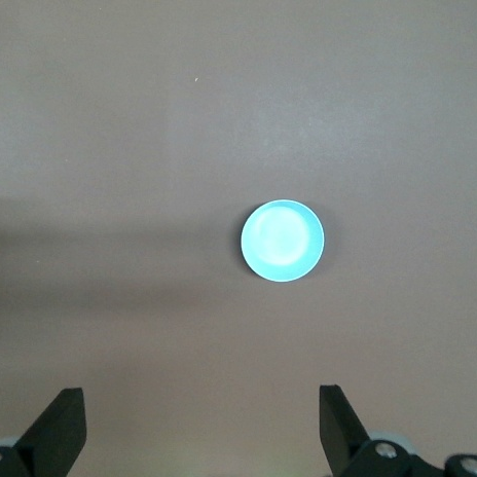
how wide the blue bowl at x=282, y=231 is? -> That'd be about 4.7 in.
